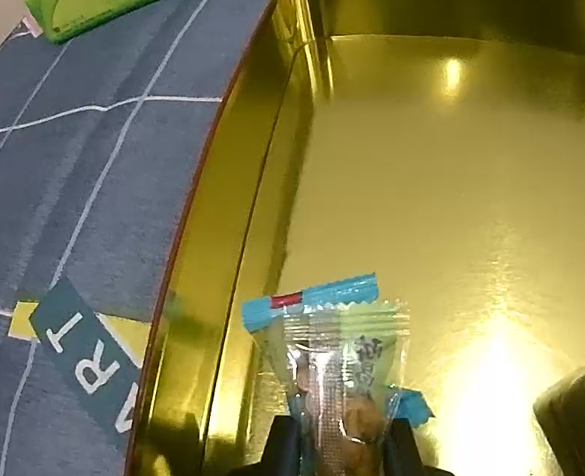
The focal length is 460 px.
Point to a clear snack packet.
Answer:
[348,390]

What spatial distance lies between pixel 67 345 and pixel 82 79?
0.616 feet

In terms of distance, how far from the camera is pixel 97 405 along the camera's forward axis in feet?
0.514

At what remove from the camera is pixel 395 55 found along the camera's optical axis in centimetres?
21.6

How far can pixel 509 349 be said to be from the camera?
136mm

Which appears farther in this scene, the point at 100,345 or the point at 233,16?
the point at 233,16

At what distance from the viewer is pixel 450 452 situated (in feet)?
0.409

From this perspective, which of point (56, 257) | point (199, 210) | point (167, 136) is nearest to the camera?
point (199, 210)

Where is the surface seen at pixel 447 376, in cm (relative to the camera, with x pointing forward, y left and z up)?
(13.7, -4.9, -4.4)

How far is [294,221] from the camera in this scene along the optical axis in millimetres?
177

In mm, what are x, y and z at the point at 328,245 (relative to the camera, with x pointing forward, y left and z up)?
(169, -13, -3)

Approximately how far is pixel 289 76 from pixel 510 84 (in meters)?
0.104

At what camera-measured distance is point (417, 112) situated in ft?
0.636

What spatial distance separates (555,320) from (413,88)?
0.122m

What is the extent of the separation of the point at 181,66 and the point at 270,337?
0.184 m

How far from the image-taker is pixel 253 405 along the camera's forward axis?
14.5 cm

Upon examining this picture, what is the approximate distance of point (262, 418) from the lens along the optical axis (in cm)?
14.3

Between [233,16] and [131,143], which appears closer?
[131,143]
